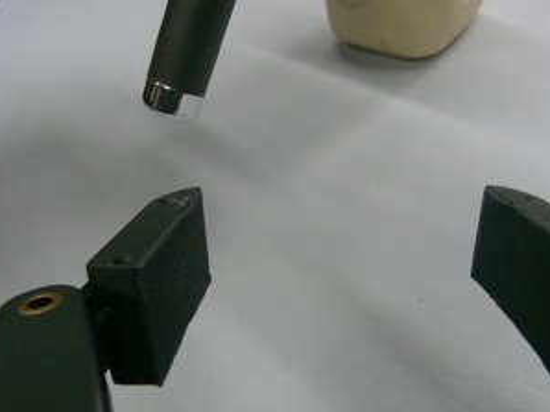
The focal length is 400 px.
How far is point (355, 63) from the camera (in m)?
0.255
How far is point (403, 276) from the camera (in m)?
0.160
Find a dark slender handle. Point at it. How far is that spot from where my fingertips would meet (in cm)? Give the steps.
Where the fingertips would meet: at (344, 244), depth ~ 11.2 cm
Dark slender handle: at (194, 23), depth ~ 11.9 cm
Forward = object depth - fingertip depth = 11.9 - 11.2 = 0.7 cm
Right of the fingertips ~ -4.4 cm
Down from the fingertips ~ -6.6 cm
Distance = sqrt(forward**2 + right**2 + down**2) = sqrt(0.7**2 + (-4.4)**2 + (-6.6)**2) = 8.0 cm
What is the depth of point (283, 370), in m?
0.145
